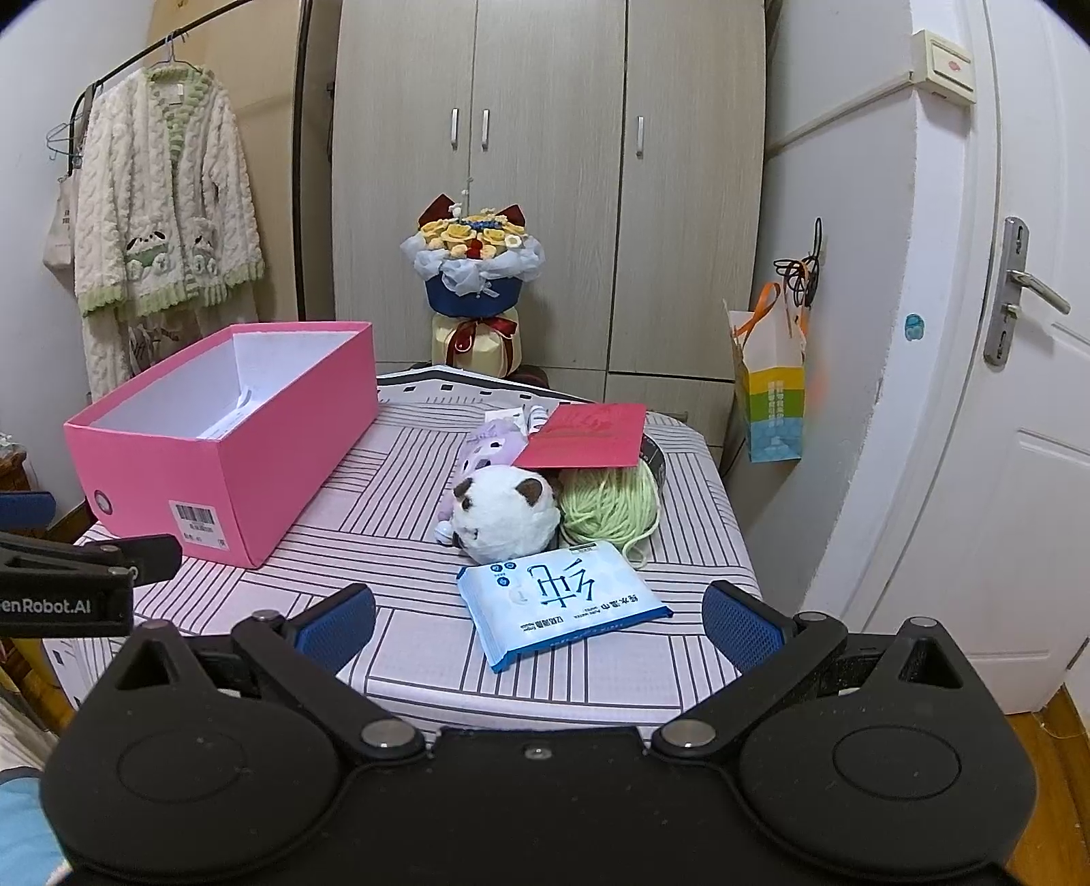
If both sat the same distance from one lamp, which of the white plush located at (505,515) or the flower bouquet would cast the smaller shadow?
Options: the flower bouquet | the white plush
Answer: the white plush
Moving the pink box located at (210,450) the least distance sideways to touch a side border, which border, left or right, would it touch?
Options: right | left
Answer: left
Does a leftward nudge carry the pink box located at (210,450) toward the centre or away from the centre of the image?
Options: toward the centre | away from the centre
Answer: away from the centre
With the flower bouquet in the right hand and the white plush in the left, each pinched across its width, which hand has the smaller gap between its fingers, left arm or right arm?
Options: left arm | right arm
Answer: left arm
